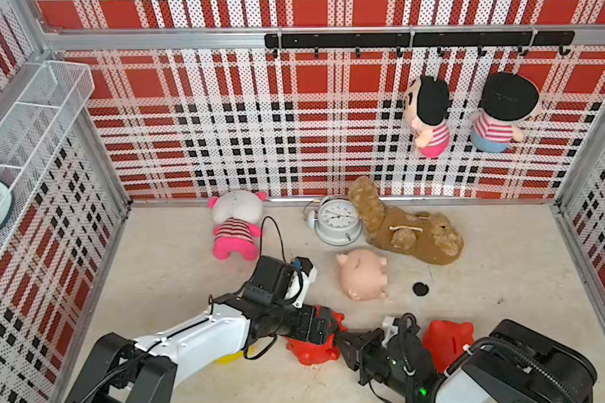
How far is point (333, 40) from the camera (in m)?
0.90
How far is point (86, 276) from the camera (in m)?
1.11
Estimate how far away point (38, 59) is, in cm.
90.1
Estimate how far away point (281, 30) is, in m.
0.90
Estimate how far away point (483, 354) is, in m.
0.57
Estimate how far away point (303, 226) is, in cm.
117.2
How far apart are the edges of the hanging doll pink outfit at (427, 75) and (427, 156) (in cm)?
16.6
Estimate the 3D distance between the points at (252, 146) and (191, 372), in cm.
72.5
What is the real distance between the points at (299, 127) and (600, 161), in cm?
73.0
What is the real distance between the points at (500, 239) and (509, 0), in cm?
54.3
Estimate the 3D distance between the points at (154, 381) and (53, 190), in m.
0.69
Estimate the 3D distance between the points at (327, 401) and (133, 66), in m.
0.80
